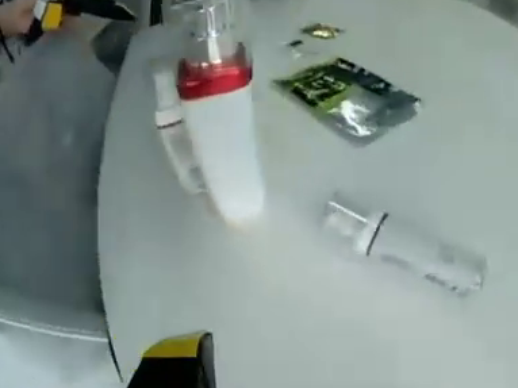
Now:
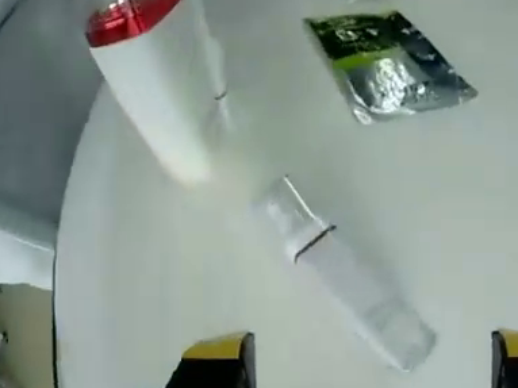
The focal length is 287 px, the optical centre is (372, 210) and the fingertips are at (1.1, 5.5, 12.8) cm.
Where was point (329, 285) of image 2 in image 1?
[402, 253]
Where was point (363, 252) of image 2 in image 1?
[411, 226]
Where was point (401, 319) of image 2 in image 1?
[460, 251]
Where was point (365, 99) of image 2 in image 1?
[352, 129]
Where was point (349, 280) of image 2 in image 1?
[414, 243]
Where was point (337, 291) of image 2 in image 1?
[410, 253]
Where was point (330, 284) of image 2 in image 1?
[403, 251]
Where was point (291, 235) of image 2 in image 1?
[358, 233]
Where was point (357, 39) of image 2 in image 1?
[322, 87]
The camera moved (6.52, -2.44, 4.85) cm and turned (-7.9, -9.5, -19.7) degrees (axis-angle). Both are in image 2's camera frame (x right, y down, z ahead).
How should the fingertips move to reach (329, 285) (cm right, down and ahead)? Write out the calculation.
In image 1: (402, 253)
Lens distortion: small
With the camera's turn undone = (402, 253) rotated by (7.9, 9.5, 19.7) degrees = (440, 230)
Shift in x = 440 − 329 = 111 px
Pixels from centre = 440 − 372 = 68 px
Depth = (focal length × move right − pixels from centre × move ahead) / shift = (287 × 6.52 − 68 × 4.85) / 111 = (1871.24 − 329.8) / 111 = 1541.44 / 111 = 13.9 cm
Right of the camera ≈ -2.1 cm
Down from the camera ≈ 3.8 cm
From the fingertips = (right, down, depth) − fingertips = (-2.1, 3.8, 13.9) − (1.1, 5.5, 12.8) = (-3.2, -1.7, 1.1) cm
Between the fingers? maybe
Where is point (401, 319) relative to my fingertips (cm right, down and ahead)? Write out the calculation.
In image 1: (460, 251)
Lens distortion: small
With the camera's turn undone = (460, 251) rotated by (7.9, 9.5, 19.7) degrees = (499, 250)
Shift in x = 499 − 401 = 98 px
Pixels from centre = 499 − 372 = 127 px
Depth = (focal length × move right − pixels from centre × move ahead) / shift = (287 × 6.52 − 127 × 4.85) / 98 = (1871.24 − 615.95) / 98 = 1255.29 / 98 = 12.8 cm
Right of the camera ≈ 1.4 cm
Down from the camera ≈ 5.2 cm
From the fingertips = (right, down, depth) − fingertips = (1.4, 5.2, 12.8) − (1.1, 5.5, 12.8) = (0.3, -0.3, 0.0) cm
Between the fingers? yes
